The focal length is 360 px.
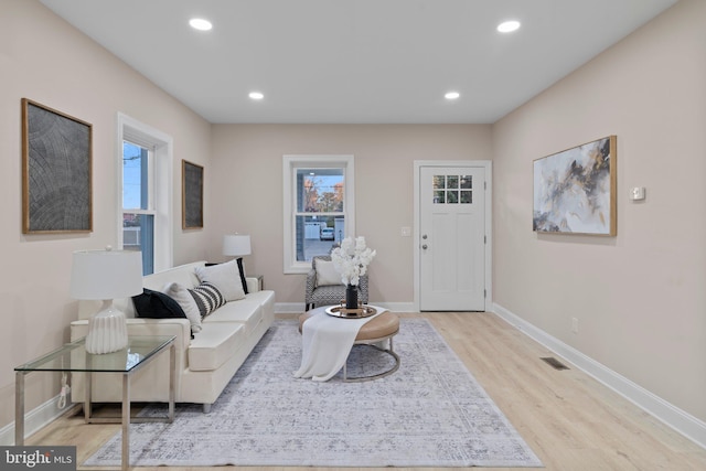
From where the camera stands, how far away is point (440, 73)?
10.8 ft

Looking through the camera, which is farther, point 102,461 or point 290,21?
point 290,21

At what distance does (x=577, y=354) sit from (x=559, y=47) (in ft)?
8.31

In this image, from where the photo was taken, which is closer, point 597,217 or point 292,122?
point 597,217

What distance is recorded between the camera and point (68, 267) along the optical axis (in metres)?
2.45

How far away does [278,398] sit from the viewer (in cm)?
257

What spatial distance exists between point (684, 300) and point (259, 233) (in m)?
4.32

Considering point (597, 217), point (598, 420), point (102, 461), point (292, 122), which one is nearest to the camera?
point (102, 461)

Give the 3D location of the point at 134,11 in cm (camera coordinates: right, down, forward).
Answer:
(-141, -144, 234)

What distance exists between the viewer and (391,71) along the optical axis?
325cm

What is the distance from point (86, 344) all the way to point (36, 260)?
2.17 ft

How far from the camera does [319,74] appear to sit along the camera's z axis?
331 centimetres

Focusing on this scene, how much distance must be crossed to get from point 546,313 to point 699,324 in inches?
63.6

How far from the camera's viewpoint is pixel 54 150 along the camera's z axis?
2.32 meters

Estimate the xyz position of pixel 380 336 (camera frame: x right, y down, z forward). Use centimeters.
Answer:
(21, 79, 283)

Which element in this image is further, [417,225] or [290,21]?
[417,225]

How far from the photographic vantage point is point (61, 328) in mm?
2391

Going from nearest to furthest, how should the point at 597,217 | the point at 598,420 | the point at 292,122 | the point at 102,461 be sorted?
the point at 102,461 < the point at 598,420 < the point at 597,217 < the point at 292,122

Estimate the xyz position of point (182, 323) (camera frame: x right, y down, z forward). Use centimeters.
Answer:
(-110, 57, 235)

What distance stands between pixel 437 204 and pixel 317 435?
140 inches

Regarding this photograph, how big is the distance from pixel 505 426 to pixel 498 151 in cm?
363

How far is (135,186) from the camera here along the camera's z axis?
11.5 feet

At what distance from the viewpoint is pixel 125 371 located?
1.75 metres
